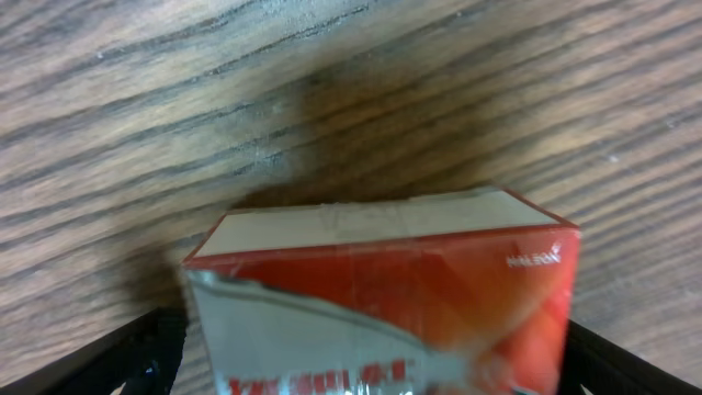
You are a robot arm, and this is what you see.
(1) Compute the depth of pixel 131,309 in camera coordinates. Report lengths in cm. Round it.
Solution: 10 centimeters.
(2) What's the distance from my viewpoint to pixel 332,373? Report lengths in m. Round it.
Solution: 0.07 meters.
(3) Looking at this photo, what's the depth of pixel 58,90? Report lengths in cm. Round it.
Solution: Somewhere near 8 centimeters.
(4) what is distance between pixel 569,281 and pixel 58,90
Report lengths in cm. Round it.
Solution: About 11 centimeters, straight-line.
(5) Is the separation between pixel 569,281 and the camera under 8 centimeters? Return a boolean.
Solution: True
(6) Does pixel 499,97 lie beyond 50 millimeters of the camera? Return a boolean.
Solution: True
